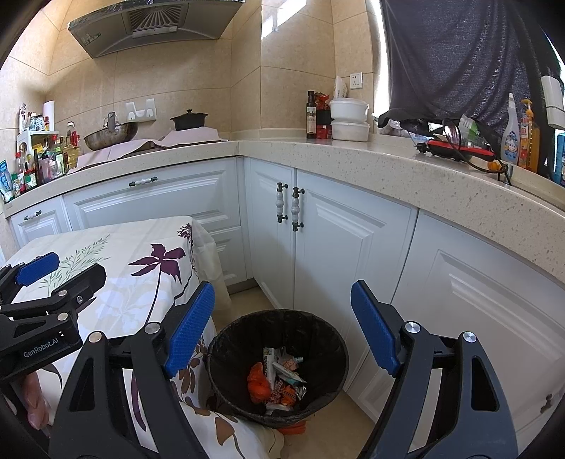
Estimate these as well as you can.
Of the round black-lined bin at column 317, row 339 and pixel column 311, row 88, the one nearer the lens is the round black-lined bin at column 317, row 339.
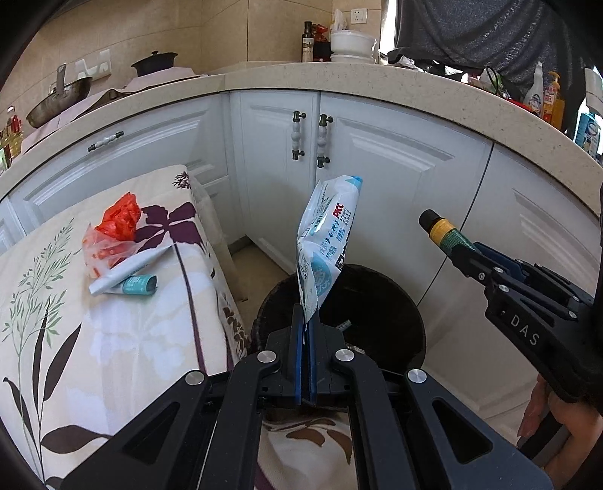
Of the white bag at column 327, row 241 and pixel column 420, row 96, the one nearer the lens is the white bag at column 327, row 241.
